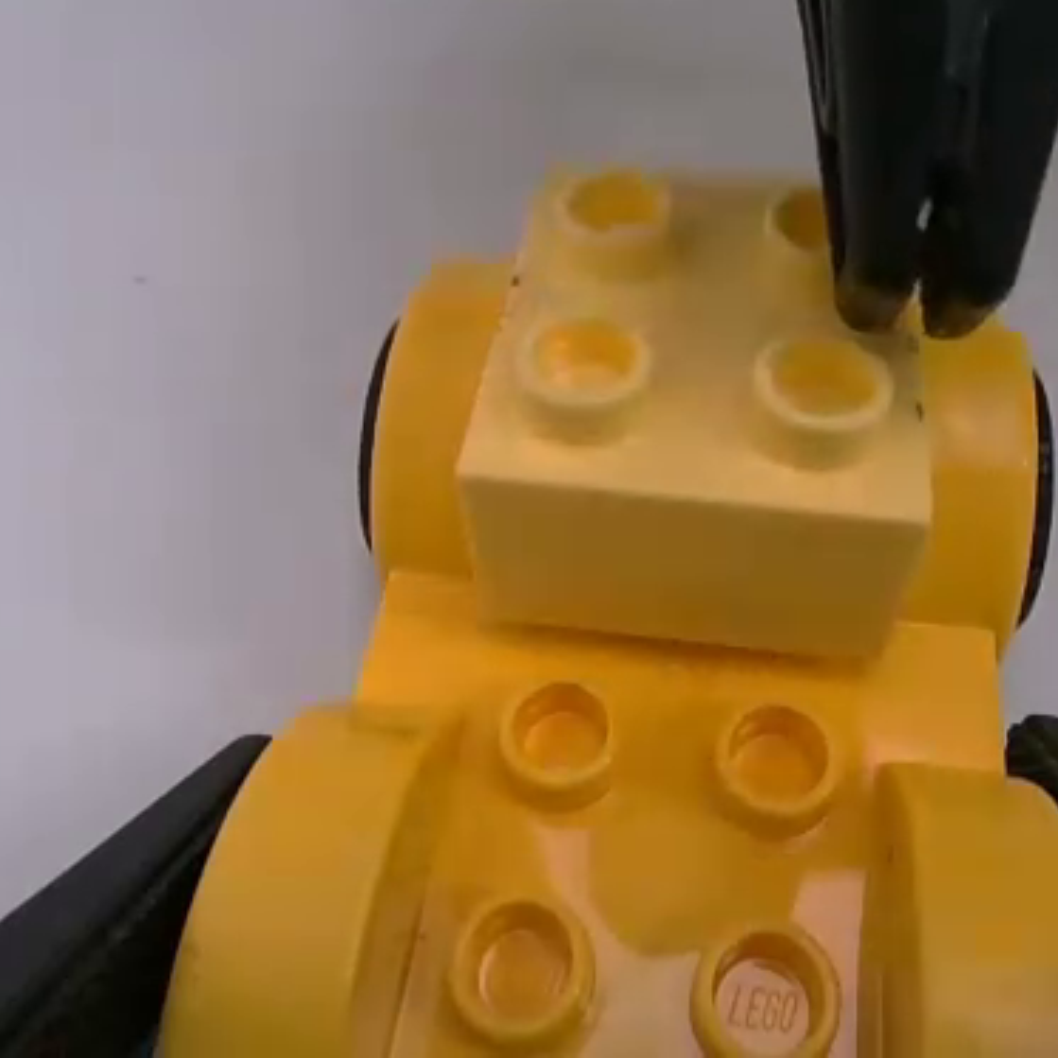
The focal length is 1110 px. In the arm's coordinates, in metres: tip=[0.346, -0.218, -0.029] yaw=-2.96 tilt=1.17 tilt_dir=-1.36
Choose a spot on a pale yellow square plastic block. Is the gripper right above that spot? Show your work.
Pale yellow square plastic block: pixel (685, 565)
Going straight down, the gripper lands at: (642, 789)
Offset right in the picture ≈ 0.004 m
Offset up in the picture ≈ 0.007 m
Picture right, in the arm's axes = (cos(yaw), sin(yaw)) = (cos(-2.96), sin(-2.96)) = (-0.984, -0.181)
Picture up, in the arm's axes = (-sin(yaw), cos(yaw)) = (0.181, -0.984)
Move = offset right × picture right + offset up × picture up = 0.004 × (-0.984, -0.181) + 0.007 × (0.181, -0.984) = (-0.003, -0.008) m
Goal = tip + move = (0.346, -0.218) + (-0.003, -0.008) = (0.343, -0.226) m
Length of the move = √((-0.003)² + (-0.008)²) = 0.009 m
Lined up (within 0.02 m)? 0.009 < 0.02, so yes
